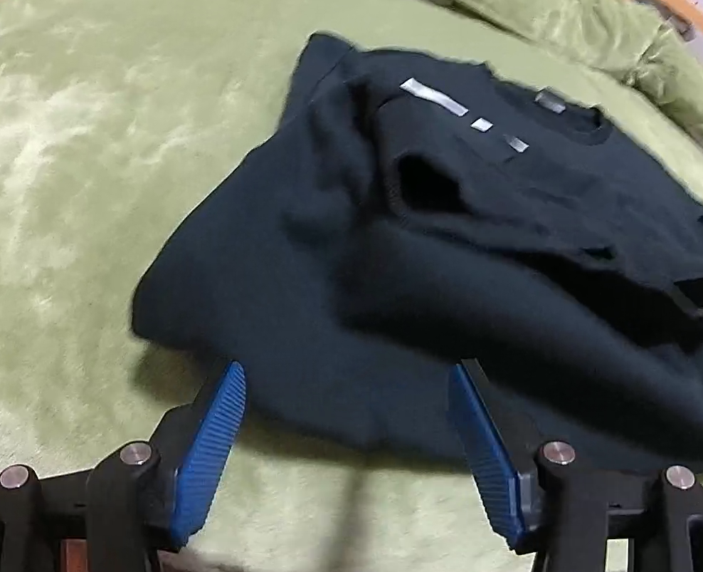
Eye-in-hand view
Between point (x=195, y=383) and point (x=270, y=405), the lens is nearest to point (x=270, y=405).
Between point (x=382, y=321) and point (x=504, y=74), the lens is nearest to point (x=382, y=321).
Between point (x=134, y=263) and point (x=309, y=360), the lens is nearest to point (x=309, y=360).
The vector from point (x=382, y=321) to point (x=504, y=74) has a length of 44.3 centimetres.
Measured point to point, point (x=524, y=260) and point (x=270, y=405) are 11.6 centimetres apart.
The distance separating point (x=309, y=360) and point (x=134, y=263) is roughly 10.3 centimetres.
